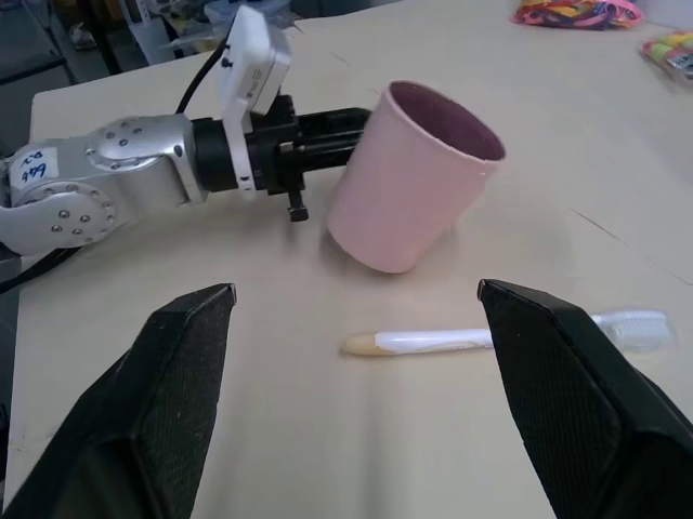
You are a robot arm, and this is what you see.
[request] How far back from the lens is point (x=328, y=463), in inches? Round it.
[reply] about 8 inches
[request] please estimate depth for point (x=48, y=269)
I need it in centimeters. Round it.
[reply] about 30 centimeters
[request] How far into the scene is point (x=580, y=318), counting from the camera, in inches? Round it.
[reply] about 3 inches
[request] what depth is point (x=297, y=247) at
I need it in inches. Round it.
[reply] about 13 inches
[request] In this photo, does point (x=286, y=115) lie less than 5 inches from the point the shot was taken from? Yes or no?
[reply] no
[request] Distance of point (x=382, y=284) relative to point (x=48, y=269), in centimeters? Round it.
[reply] about 24 centimeters
